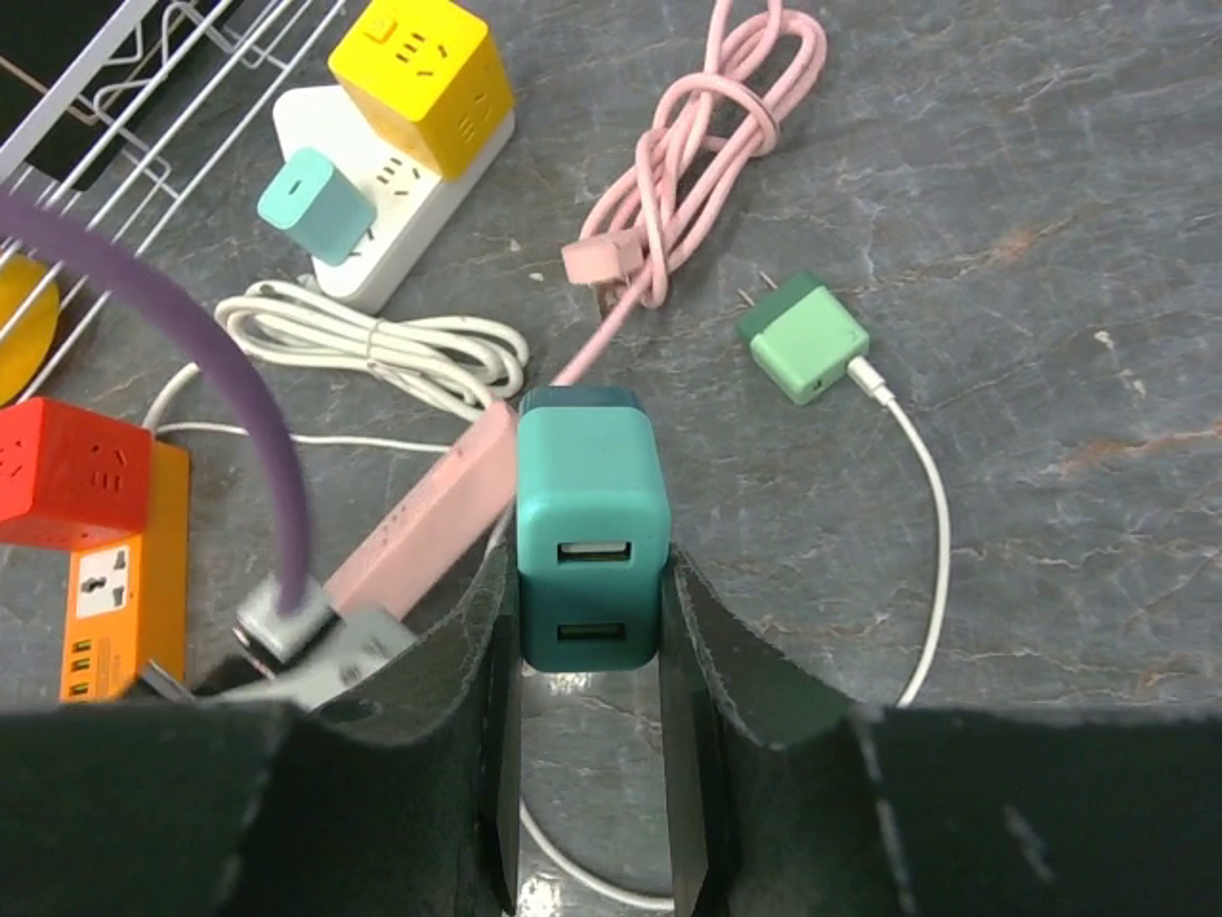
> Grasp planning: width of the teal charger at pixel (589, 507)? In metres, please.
Looks like 0.026 m.
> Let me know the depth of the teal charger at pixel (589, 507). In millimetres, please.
Close to 124 mm.
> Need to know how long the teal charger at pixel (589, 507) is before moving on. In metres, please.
Around 0.056 m, longest side.
